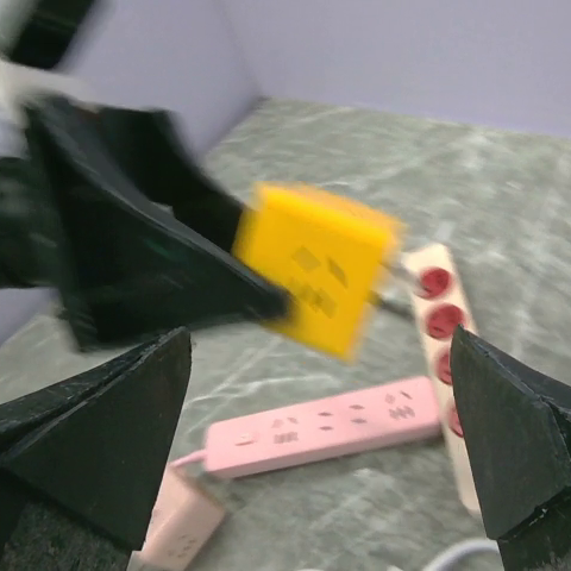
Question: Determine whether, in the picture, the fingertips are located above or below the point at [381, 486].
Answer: above

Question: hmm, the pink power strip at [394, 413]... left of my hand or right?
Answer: right

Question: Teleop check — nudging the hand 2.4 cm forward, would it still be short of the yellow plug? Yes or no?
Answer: yes

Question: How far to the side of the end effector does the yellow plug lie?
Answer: left: 0.3 cm

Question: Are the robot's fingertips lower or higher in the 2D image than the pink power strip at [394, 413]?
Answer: higher

